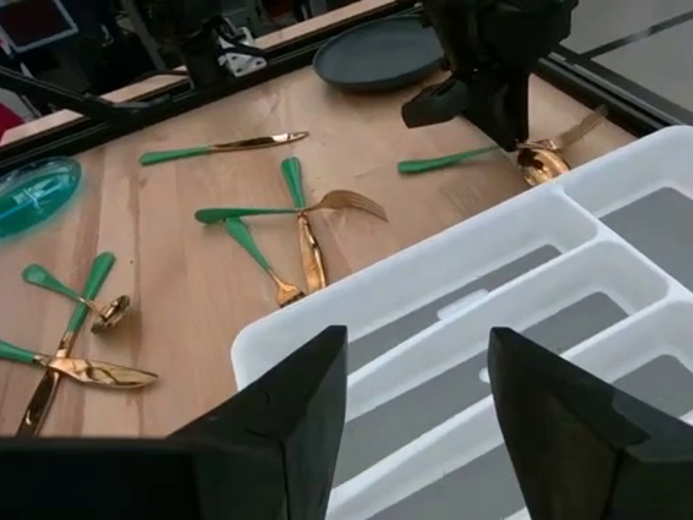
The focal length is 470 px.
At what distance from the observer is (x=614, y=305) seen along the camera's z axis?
31.2cm

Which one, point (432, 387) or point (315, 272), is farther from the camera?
point (315, 272)

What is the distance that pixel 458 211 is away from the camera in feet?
1.377

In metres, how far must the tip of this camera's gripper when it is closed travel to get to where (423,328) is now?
0.237

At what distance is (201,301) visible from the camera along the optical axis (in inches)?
16.72

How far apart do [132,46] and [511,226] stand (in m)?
3.056

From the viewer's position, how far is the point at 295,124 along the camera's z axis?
1.972ft

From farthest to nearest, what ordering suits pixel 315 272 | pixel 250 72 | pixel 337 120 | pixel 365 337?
1. pixel 250 72
2. pixel 337 120
3. pixel 315 272
4. pixel 365 337

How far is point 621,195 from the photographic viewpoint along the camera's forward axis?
36.9 cm

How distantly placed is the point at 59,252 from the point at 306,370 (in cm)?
55.3

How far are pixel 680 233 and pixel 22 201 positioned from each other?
2.422ft

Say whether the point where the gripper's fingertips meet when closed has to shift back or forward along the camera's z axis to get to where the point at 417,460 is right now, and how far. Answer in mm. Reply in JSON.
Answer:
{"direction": "forward", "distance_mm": 156}

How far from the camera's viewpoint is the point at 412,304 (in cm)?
35.4

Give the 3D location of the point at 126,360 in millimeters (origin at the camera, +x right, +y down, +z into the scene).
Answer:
(-183, 84, 399)

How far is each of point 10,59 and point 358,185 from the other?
9.343 ft

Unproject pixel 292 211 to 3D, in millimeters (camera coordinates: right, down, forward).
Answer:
(-54, -49, 476)

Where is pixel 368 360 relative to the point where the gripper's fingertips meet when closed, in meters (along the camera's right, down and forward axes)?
(-0.001, 0.053, 0.226)

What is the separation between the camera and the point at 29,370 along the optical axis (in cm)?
42.0

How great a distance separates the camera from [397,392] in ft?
1.021

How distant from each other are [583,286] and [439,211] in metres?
0.148

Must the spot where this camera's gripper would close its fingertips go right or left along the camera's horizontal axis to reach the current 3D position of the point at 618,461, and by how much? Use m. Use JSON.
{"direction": "right", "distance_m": 0.017}

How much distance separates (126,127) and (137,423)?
0.502 metres

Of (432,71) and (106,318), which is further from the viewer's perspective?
(432,71)

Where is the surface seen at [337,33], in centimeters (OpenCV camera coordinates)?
(-1.4, -36.5, 75.6)

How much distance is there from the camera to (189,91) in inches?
28.20

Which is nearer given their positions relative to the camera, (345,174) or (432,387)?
(432,387)

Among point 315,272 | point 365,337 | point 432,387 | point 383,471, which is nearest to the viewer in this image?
point 383,471
